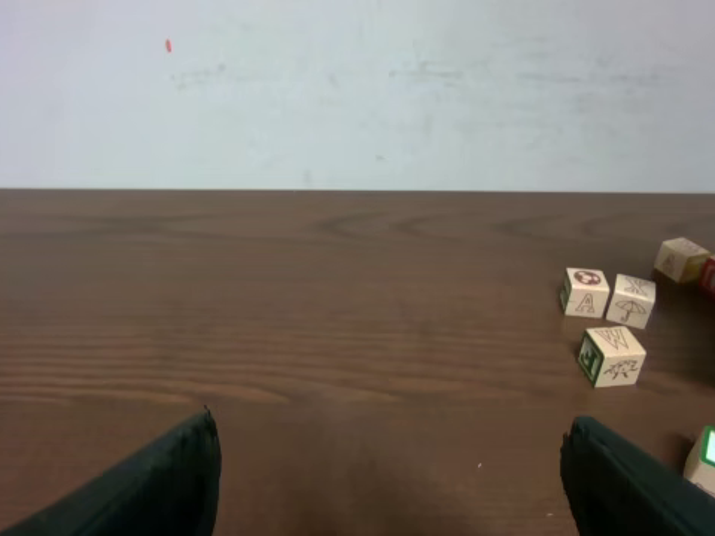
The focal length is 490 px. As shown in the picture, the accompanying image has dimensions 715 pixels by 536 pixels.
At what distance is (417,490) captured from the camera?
0.873ft

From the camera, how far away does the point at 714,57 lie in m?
0.508

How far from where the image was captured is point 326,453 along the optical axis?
0.289 meters

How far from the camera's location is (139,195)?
60.7cm

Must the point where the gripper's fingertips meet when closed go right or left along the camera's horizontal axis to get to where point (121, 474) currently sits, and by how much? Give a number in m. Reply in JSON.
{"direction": "left", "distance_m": 0.040}

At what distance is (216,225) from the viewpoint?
0.539m

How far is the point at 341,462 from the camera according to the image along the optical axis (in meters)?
0.283

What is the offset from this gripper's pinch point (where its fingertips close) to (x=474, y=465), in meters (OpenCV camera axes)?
(0.063, 0.082, 0.184)

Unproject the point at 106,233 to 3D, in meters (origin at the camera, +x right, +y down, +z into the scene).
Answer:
(-0.264, -0.037, 0.529)

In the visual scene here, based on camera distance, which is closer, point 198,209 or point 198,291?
point 198,291

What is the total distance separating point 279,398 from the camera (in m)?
0.326

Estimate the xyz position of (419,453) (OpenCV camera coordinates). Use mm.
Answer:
(37, 111, 287)

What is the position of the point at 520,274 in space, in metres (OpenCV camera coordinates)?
(0.153, 0.006, 0.444)

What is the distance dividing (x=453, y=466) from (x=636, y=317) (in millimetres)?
205

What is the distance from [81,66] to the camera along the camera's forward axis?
0.550 m

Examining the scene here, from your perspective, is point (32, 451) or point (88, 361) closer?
point (32, 451)

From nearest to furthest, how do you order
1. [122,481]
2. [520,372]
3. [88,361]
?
[122,481]
[520,372]
[88,361]

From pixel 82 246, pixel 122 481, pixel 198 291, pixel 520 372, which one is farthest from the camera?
pixel 82 246

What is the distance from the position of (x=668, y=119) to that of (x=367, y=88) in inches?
14.12

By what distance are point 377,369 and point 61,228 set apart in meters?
0.399

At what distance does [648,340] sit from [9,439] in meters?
0.446

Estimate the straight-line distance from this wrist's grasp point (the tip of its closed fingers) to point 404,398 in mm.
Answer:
236

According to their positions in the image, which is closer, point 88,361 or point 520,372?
point 520,372

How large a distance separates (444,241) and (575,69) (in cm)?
25.0

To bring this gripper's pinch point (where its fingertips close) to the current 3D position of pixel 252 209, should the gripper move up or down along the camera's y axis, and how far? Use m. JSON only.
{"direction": "up", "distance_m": 0.102}

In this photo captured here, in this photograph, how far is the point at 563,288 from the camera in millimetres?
398

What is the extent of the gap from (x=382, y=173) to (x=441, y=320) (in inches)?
10.38
